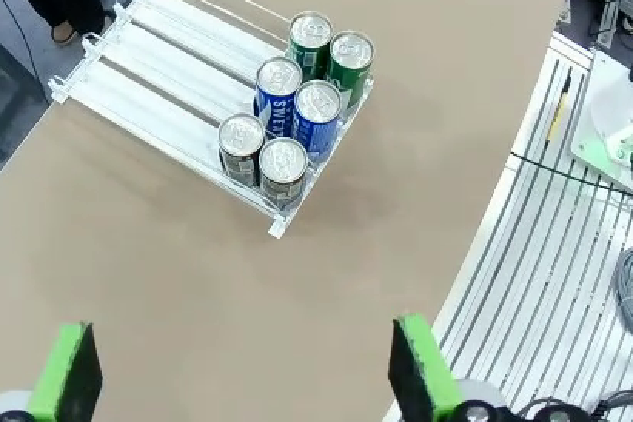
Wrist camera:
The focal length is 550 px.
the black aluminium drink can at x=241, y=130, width approx. 4.3 centimeters
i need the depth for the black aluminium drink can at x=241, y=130 approx. 60.2 centimeters
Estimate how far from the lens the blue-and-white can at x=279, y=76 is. approx. 60.6 centimeters
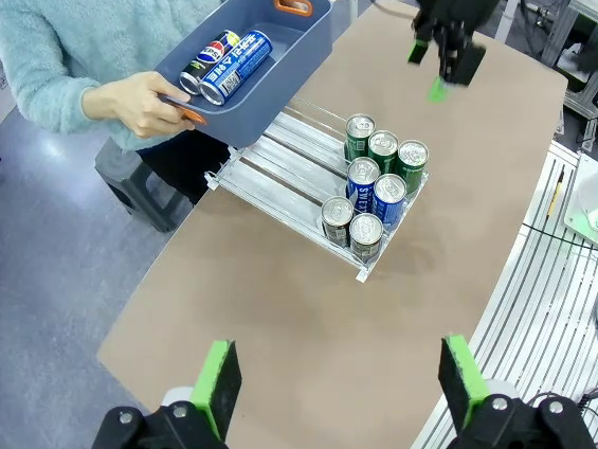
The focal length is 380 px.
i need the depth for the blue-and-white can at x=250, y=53 approx. 56.8 centimeters
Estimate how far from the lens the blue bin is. approx. 60.6 centimeters
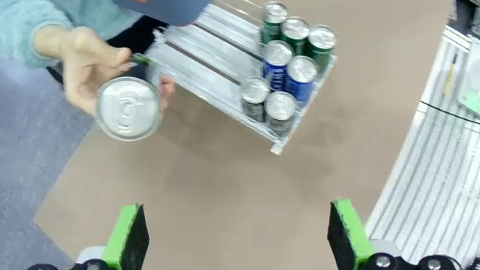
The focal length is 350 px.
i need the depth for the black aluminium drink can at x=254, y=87 approx. 60.0 centimeters
